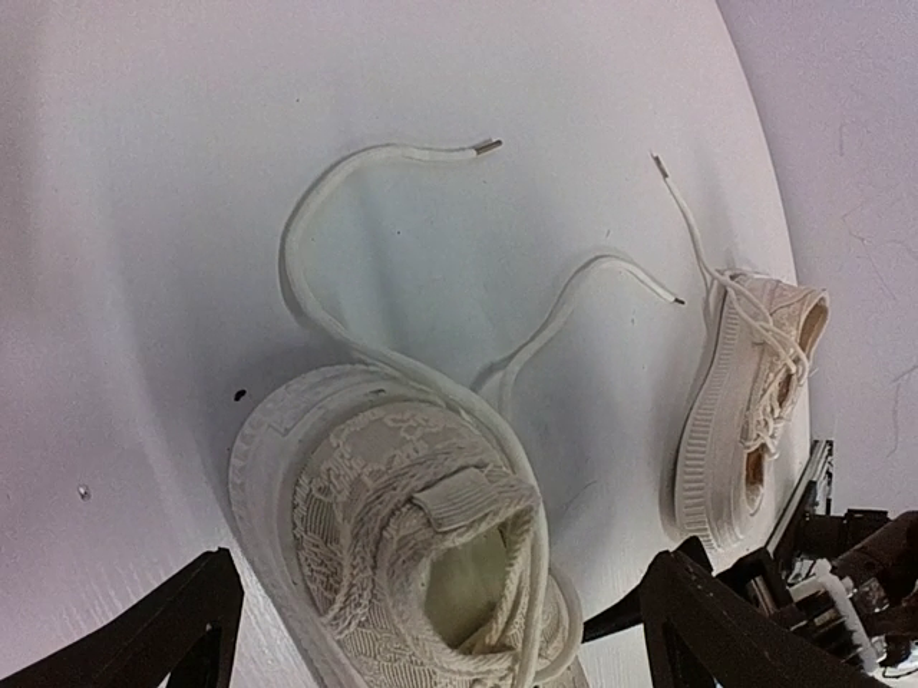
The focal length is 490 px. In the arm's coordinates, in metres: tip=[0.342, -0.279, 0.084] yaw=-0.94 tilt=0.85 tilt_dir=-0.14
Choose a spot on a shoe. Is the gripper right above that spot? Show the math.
Shoe: at (387, 519)
Spot straight below the gripper: (434, 576)
Offset right in the picture ≈ -0.009 m
Offset up in the picture ≈ 0.013 m
Picture right, in the arm's axes = (cos(yaw), sin(yaw)) = (cos(-0.94), sin(-0.94)) = (0.590, -0.808)
Picture up, in the arm's axes = (-sin(yaw), cos(yaw)) = (0.808, 0.590)
Move = offset right × picture right + offset up × picture up = -0.009 × (0.590, -0.808) + 0.013 × (0.808, 0.590) = (0.005, 0.015) m
New position = tip + move = (0.342, -0.279) + (0.005, 0.015) = (0.347, -0.264) m
Length of the move = √(0.005² + 0.015²) = 0.016 m
Lined up (within 0.02 m)? 0.016 < 0.02, so yes
